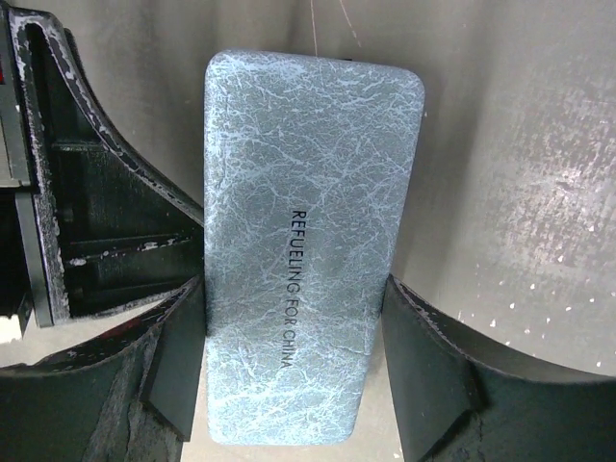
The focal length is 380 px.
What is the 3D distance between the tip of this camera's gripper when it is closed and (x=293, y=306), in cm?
1.5

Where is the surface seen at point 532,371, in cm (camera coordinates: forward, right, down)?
(6.7, 4.0, 2.4)

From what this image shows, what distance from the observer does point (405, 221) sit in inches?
6.35

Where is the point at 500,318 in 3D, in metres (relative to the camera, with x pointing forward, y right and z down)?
(0.162, 0.083, 0.036)

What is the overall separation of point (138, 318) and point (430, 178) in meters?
0.117

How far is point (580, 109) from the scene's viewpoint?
0.415ft

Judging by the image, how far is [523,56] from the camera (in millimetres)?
127

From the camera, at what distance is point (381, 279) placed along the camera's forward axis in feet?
0.443

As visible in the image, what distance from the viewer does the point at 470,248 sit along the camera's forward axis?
0.156 m

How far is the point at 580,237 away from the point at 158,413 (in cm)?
15.3

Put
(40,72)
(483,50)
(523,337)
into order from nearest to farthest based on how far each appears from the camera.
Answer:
1. (40,72)
2. (483,50)
3. (523,337)

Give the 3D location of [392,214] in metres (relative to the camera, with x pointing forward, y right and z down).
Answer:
(0.126, 0.028, -0.007)

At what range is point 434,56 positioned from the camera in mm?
136

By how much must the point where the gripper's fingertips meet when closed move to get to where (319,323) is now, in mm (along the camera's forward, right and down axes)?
(-10, 8, 13)

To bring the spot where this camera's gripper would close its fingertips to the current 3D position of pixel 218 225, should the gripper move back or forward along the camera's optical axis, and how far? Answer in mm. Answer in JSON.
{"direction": "back", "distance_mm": 27}

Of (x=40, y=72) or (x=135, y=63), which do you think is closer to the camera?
(x=40, y=72)

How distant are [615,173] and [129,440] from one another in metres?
0.165

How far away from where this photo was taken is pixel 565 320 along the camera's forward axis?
0.153m

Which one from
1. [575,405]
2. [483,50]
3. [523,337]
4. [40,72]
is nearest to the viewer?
[575,405]

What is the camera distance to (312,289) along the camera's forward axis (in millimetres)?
133

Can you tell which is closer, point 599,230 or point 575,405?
point 575,405

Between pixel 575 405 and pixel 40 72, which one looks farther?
pixel 40 72

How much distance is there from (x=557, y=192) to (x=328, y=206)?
0.087 meters

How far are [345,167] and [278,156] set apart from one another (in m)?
0.021

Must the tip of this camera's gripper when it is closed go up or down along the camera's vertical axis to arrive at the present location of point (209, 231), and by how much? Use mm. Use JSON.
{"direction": "up", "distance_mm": 21}

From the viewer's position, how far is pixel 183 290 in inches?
4.92

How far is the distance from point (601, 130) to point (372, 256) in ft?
0.290
